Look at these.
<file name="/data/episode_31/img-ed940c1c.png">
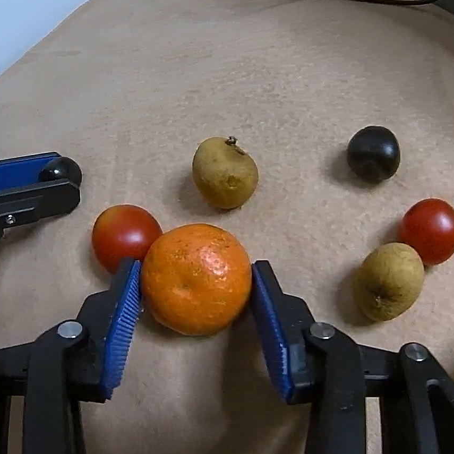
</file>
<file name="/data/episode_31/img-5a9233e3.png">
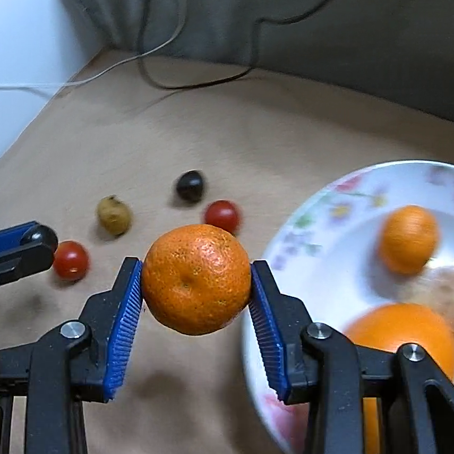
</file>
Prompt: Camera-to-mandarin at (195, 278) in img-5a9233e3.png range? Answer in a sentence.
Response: I'd say 10.1 centimeters.

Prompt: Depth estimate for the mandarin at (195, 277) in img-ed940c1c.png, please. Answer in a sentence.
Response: The mandarin at (195, 277) in img-ed940c1c.png sits about 10.1 centimeters away.

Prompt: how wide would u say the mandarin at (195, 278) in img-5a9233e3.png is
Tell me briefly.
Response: Somewhere near 3.7 centimeters.

